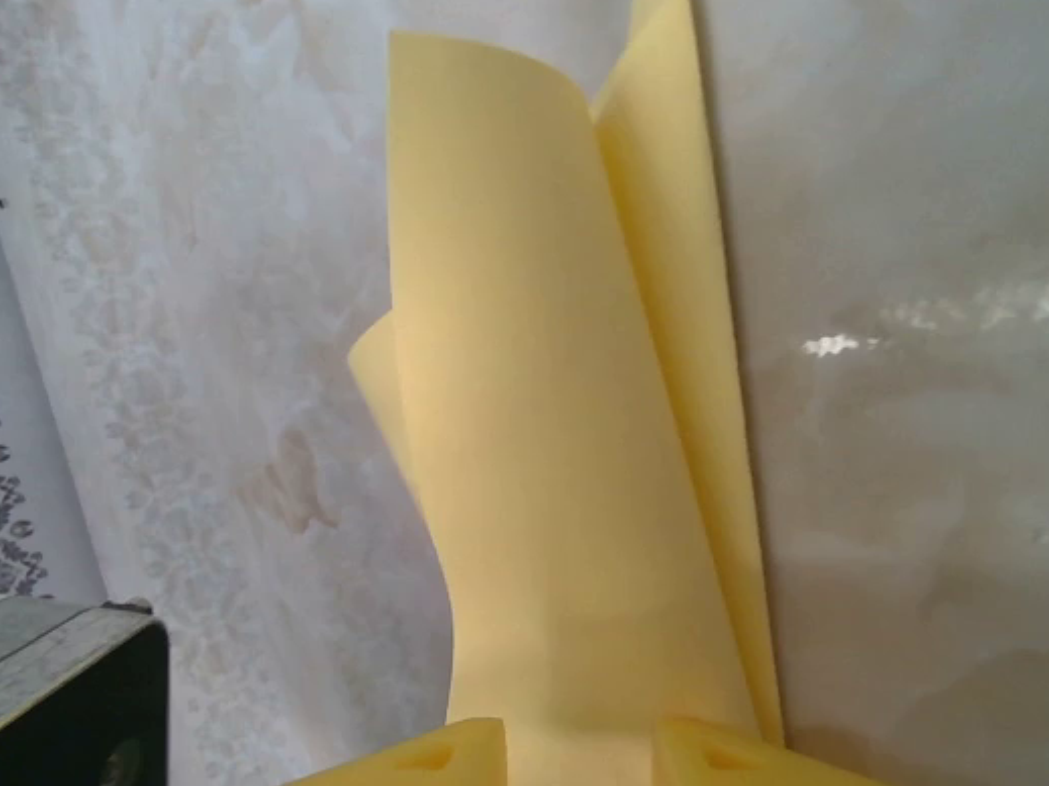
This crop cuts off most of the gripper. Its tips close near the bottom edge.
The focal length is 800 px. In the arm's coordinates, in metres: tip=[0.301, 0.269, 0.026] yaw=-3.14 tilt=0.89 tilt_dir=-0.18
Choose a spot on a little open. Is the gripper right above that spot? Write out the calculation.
Little open: pixel (581, 740)
Where the gripper would land: (617, 736)
Error right in the picture ~ -0.006 m
Error up in the picture ~ -0.004 m
Picture right, in the arm's axes = (cos(yaw), sin(yaw)) = (cos(-3.14), sin(-3.14)) = (-1.000, -0.002)
Picture up, in the arm's axes = (-sin(yaw), cos(yaw)) = (0.002, -1.000)
Move = error right * picture right + error up * picture up = -0.006 * (-1.000, -0.002) + (-0.004) * (0.002, -1.000) = (0.006, 0.004) m
New position = tip + move = (0.301, 0.269) + (0.006, 0.004) = (0.307, 0.273) m
Length of the move = sqrt(0.006**2 + 0.004**2) = 0.007 m
Lined up (within 0.02 m)? 0.007 < 0.02, so yes
